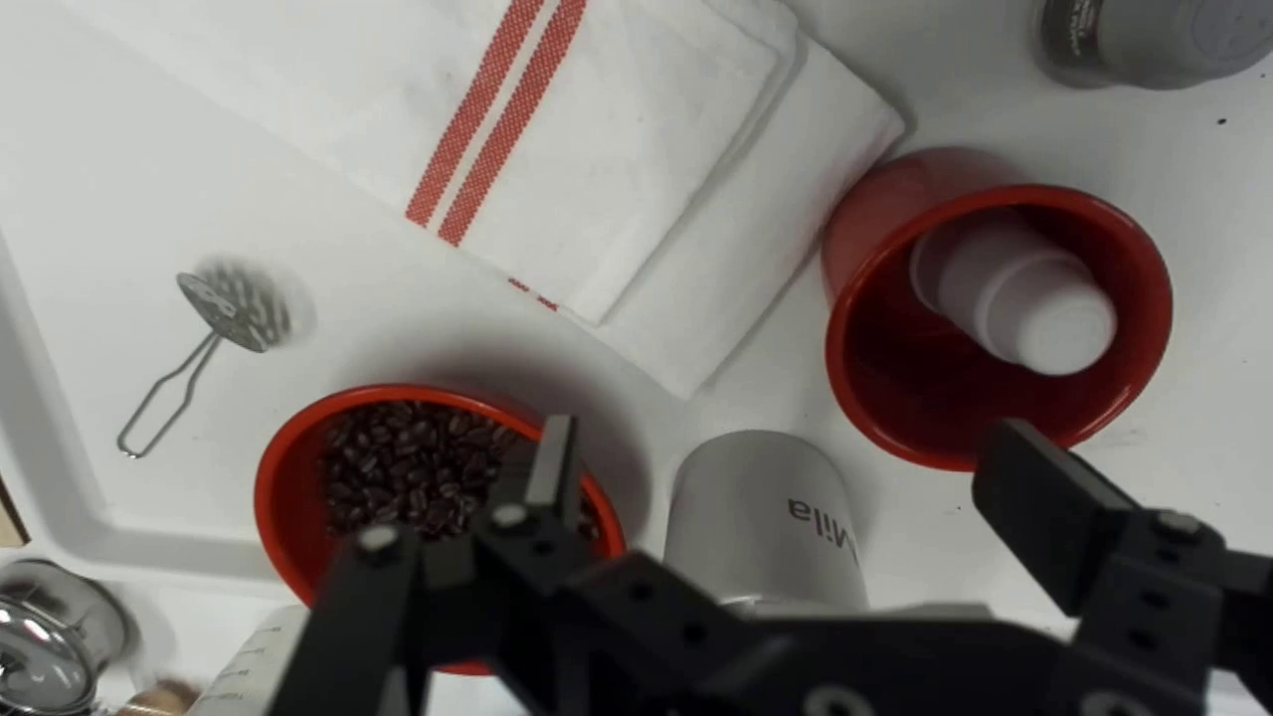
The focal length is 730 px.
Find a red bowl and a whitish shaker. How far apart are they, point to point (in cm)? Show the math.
Red bowl: at (926, 389), depth ≈ 26.8 cm
Whitish shaker: at (762, 543), depth ≈ 26.7 cm
Offset in the image plane ≈ 8.3 cm
Depth offset = 26.8 - 26.7 = 0.1 cm
Straight-line distance = sqrt(offset in the image plane^2 + depth offset^2) = sqrt(8.3^2 + 0.1^2) = 8.3 cm
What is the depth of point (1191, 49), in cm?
17.9
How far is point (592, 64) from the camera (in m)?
0.256
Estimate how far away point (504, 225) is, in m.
0.288
